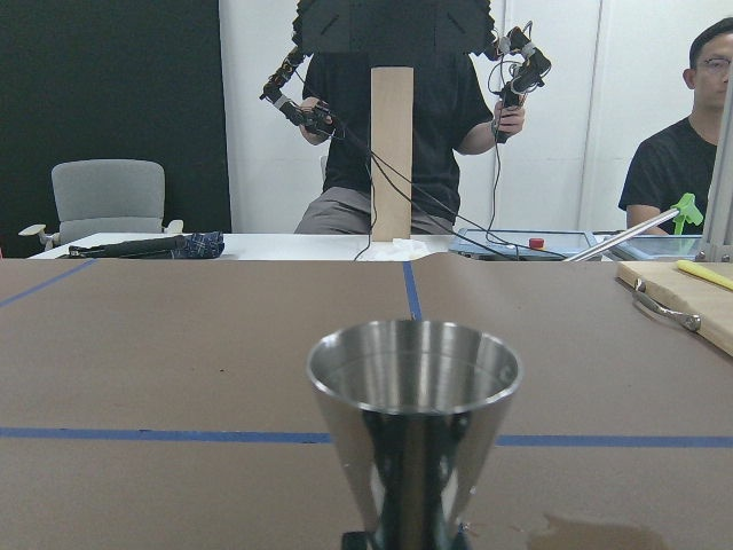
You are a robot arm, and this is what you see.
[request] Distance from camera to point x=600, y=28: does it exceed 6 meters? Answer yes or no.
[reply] No
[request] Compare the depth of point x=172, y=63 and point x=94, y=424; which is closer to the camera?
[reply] Closer: point x=94, y=424
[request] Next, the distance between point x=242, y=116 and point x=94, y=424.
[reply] ~2.3 meters
